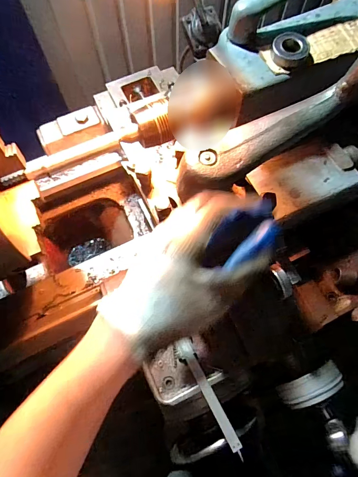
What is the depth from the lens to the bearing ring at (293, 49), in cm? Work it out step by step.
Edge pixels: (271, 51), (310, 51)
True size across the line of sight ~ 5.5 cm
Size in the image = 310 - 271 = 39 px
Focal length ~ 320 px
Depth = focal length * true size / size in the image = 320 * 5.5 / 39 = 45.1 cm
